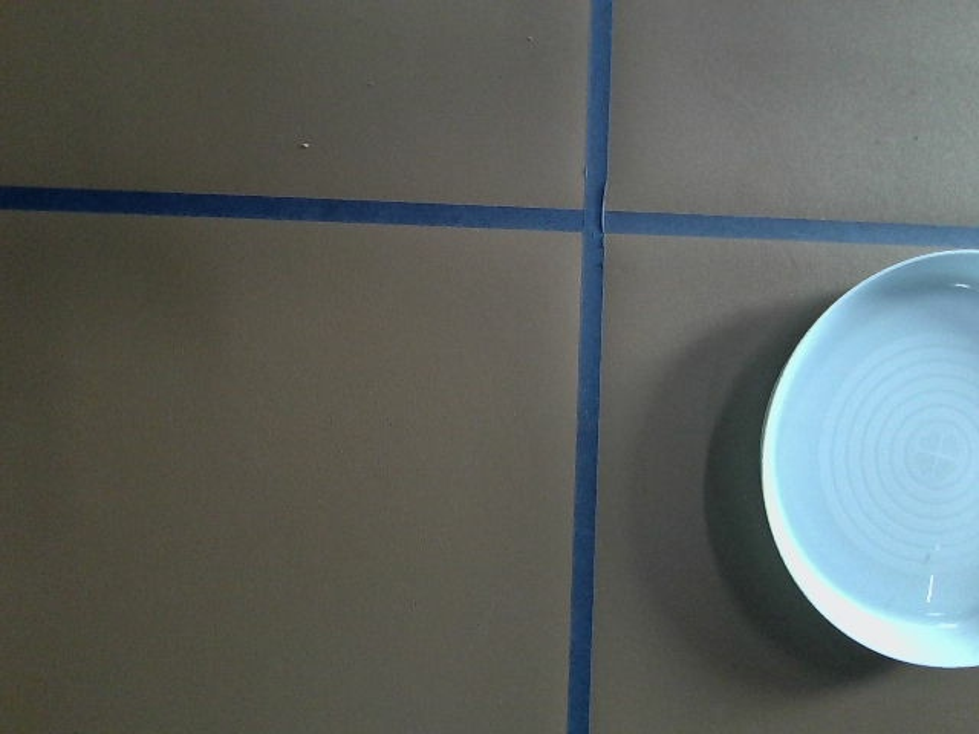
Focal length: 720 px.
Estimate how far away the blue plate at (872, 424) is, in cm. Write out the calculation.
Actual span ≈ 16.2 cm
Edge pixels: (870, 279), (870, 647)
Apparent span = 647 − 279 = 368 px
Depth = focal length × actual span ÷ apparent span = 720 × 16.2 ÷ 368 = 31.7 cm
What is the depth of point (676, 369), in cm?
32.9
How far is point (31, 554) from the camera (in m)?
0.31
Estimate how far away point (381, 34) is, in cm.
31.6
